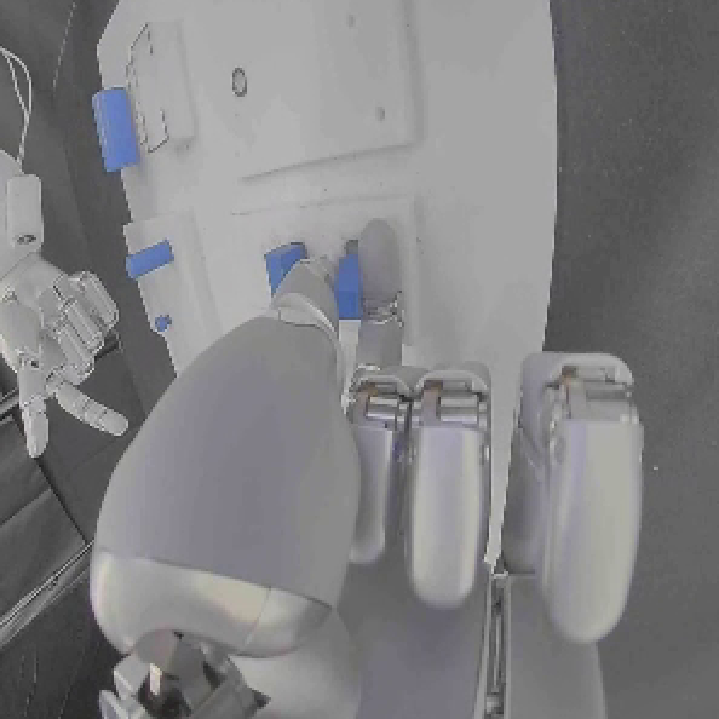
i need the depth for the spot at x=492, y=68
It's 3.5 inches away.
Please give distance of the spot at x=206, y=64 from the spot at x=197, y=158.
Roughly 2.2 inches in a straight line.
Say the depth of the spot at x=197, y=158.
About 7.6 inches.
Depth of the spot at x=206, y=64 from the viewer?
It's roughly 5.9 inches from the lens.
When you look at this photo, can you tell me which of the two, the spot at x=533, y=173 or the spot at x=199, y=250, is positioned farther away from the camera that took it?
That's the spot at x=199, y=250.
Tell me the distance from the viewpoint to the spot at x=68, y=231.
26.6 inches or so.
